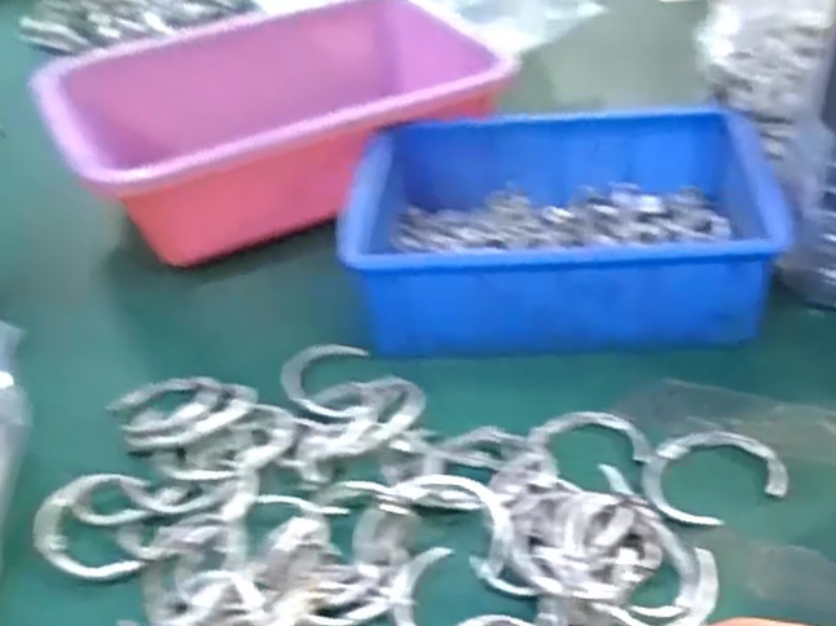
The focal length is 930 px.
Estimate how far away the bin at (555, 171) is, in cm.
57.6
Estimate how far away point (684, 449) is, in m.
0.45
